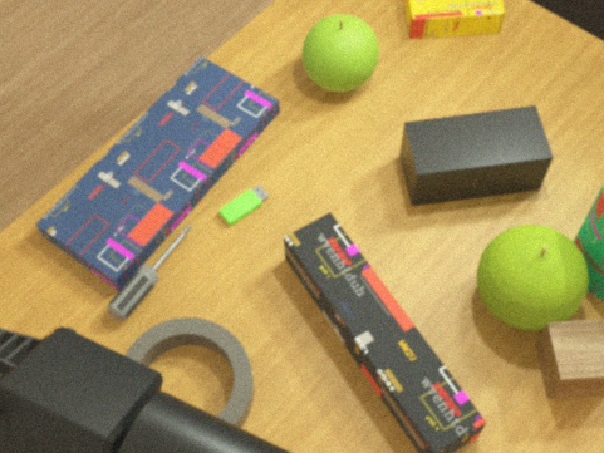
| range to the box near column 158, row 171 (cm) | 76.0 |
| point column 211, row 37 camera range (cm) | 166.3 |
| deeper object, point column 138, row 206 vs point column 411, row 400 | point column 138, row 206 |
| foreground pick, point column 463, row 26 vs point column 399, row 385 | point column 399, row 385 |
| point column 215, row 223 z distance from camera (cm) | 75.7 |
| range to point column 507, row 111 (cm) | 74.9 |
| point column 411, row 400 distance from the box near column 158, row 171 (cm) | 29.2 |
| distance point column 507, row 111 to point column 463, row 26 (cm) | 13.4 |
